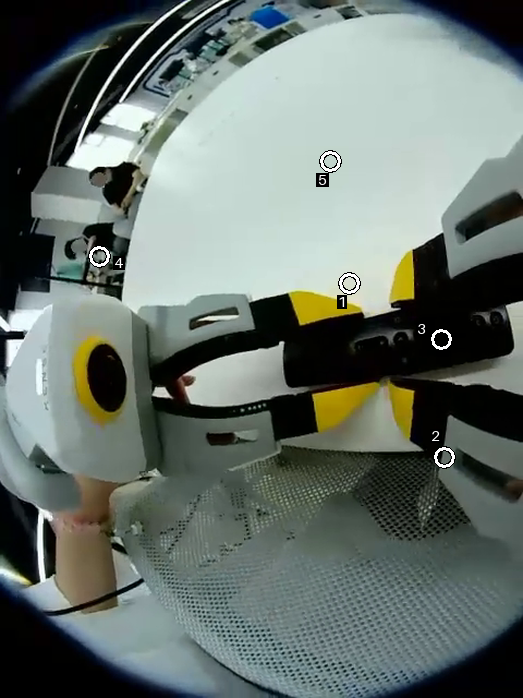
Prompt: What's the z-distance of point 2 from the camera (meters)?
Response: About 0.053m

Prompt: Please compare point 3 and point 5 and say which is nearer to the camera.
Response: Point 3

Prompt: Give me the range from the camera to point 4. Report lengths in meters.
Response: About 1.400m

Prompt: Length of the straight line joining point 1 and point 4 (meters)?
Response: About 2.123m

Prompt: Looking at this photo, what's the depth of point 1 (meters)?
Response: About 0.158m

